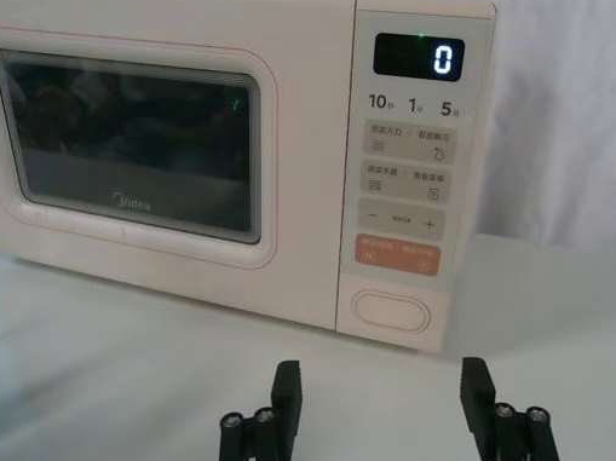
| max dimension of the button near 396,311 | 5.7 cm. |
